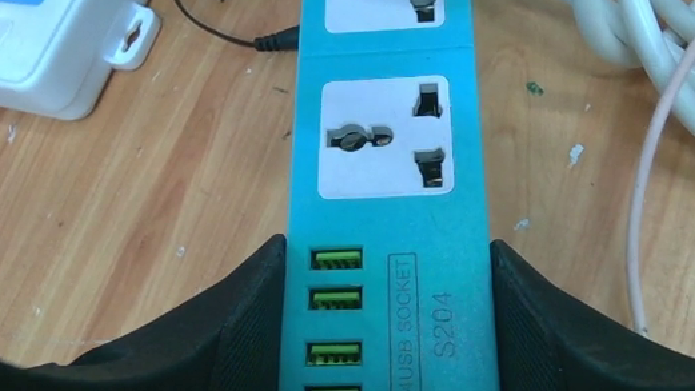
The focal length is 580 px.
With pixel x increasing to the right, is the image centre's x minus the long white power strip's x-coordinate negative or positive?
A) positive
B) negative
A)
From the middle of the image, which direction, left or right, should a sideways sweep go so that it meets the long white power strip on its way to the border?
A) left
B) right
A)
